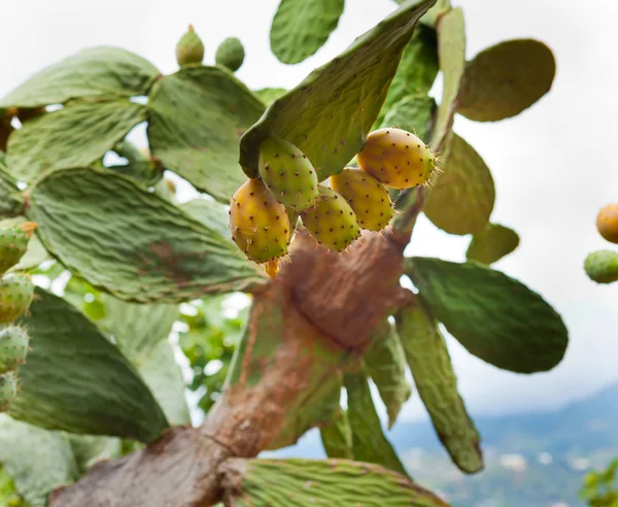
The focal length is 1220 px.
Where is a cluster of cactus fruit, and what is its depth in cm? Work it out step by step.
Location: (321, 200)
Opposite edges: (231, 229), (435, 157)
Size in the image = sqrt((435 - 231)^2 + (229 - 157)^2) = 216 px
True size: about 16.9 cm
Depth = focal length * true size / size in the image = 1220 * 16.9 / 216 = 95.5 cm
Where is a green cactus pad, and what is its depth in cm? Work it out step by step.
Location: (133, 240)
Opposite edges: (30, 197), (252, 285)
Size in the image = sqrt((252 - 30)^2 + (285 - 197)^2) = 239 px
True size: about 27.5 cm
Depth = focal length * true size / size in the image = 1220 * 27.5 / 239 = 140.4 cm
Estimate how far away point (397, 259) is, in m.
1.486
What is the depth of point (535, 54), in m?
1.558
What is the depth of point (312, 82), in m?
0.893
